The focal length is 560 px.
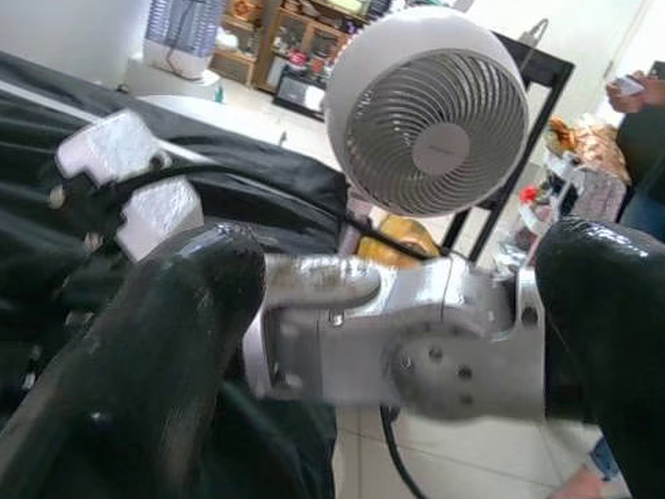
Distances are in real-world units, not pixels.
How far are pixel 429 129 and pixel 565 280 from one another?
58.4cm

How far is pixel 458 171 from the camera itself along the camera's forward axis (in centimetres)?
67.9

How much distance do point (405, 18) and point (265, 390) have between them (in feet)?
1.721

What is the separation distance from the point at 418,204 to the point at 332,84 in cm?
18.7

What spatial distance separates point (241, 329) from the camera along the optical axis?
9.5cm

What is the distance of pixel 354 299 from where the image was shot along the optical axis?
224 mm

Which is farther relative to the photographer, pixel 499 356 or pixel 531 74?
pixel 531 74

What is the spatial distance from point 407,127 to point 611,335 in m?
0.596

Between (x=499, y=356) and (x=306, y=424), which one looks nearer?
(x=499, y=356)

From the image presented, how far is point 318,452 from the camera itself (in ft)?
0.997

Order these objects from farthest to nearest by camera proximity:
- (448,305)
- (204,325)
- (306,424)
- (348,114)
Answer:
1. (348,114)
2. (306,424)
3. (448,305)
4. (204,325)

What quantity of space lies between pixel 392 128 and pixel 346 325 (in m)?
0.468

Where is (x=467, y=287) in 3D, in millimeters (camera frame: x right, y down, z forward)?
(54, 15, 220)

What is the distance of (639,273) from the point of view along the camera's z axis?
0.075 m

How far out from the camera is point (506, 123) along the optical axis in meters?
0.633

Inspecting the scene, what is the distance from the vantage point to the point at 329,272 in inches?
9.08

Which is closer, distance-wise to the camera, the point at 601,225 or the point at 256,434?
the point at 601,225

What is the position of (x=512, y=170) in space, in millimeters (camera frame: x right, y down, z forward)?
(219, -95, 665)

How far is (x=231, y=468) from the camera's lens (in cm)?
26.4

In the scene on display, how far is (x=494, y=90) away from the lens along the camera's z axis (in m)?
0.614

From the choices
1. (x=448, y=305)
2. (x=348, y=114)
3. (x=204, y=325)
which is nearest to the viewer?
(x=204, y=325)

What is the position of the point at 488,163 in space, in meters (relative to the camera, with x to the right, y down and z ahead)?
(0.190, -0.104, 0.665)

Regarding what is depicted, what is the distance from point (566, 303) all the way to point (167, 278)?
0.063 m
